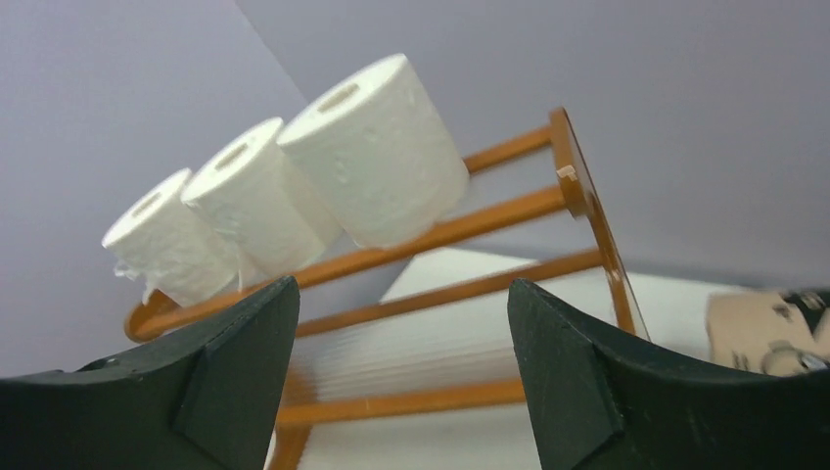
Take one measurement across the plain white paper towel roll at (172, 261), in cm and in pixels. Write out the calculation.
True span ≈ 12.0 cm
Opposite edges: (141, 198), (193, 302)
Apparent span = √((193 - 141)² + (302 - 198)²) = 116 px
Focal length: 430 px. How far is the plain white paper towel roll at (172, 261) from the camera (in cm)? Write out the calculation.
Depth = focal length × true span / apparent span = 430 × 12.0 / 116 = 44.5 cm
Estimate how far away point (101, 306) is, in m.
0.558
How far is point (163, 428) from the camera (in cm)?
6.7
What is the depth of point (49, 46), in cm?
50.9
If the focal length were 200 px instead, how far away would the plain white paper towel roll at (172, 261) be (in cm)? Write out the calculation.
Depth = focal length × true span / apparent span = 200 × 12.0 / 116 = 20.7 cm
